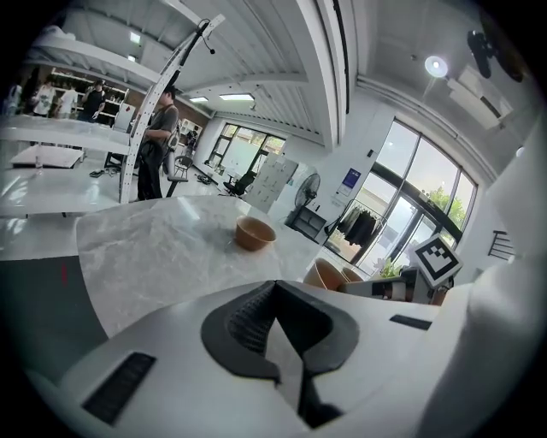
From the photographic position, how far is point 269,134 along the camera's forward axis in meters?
4.140

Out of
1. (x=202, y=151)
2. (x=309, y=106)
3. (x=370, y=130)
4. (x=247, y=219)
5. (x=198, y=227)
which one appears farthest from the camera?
(x=202, y=151)

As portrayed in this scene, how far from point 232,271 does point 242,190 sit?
12.437ft

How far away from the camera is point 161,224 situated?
0.226 meters

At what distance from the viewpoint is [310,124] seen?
2836 mm

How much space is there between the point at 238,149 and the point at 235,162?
88.9 cm

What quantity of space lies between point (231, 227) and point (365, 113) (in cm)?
455.8

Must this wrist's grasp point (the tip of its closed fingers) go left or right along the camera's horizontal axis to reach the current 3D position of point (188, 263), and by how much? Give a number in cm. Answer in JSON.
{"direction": "left", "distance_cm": 15.5}

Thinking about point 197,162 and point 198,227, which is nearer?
point 198,227

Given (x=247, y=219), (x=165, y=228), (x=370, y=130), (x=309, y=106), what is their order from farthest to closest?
(x=370, y=130)
(x=309, y=106)
(x=247, y=219)
(x=165, y=228)

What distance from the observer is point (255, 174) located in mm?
4180

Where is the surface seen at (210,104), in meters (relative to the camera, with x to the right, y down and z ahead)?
(-2.661, -4.841, 4.074)

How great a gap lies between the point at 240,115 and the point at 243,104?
106.2 centimetres

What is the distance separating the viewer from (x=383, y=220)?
2.775 m

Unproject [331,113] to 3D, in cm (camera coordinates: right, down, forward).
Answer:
(98.7, -182.8, 175.3)

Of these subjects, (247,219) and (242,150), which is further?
(242,150)

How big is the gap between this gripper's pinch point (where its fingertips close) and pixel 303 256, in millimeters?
362

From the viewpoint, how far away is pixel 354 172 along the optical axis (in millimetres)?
2851

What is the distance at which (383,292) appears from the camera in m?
0.132

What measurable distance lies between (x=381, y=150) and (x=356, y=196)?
1.514 m

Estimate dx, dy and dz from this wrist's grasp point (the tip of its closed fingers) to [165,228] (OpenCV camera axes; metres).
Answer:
(-0.233, -0.034, 0.113)

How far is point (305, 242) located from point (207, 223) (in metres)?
0.435

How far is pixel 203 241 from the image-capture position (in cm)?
26.1

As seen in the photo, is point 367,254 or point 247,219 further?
point 367,254

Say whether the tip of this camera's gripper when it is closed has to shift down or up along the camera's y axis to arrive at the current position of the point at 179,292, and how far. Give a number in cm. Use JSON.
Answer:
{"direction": "down", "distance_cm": 5.0}

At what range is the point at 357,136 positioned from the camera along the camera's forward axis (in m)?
2.728

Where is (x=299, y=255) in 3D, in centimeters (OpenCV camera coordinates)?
(9.0, 12.6, 43.9)
